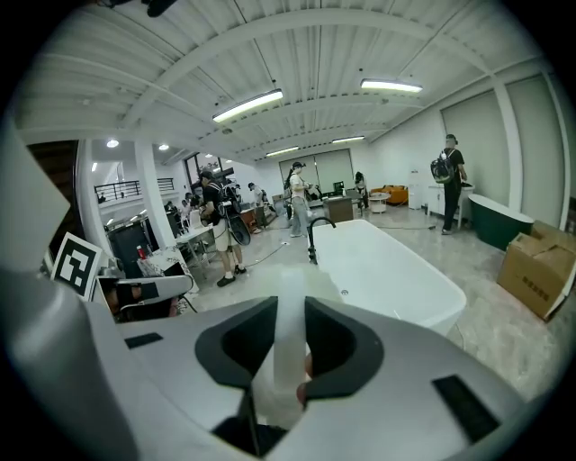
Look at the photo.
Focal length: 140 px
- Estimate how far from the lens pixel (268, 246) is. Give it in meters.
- 2.96 meters
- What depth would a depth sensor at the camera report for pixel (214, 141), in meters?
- 2.94 meters
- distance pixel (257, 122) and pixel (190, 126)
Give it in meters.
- 1.41 meters
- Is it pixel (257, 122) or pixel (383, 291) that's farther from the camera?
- pixel (257, 122)
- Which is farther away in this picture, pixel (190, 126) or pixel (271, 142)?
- pixel (271, 142)
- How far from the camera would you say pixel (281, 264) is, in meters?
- 2.11 meters
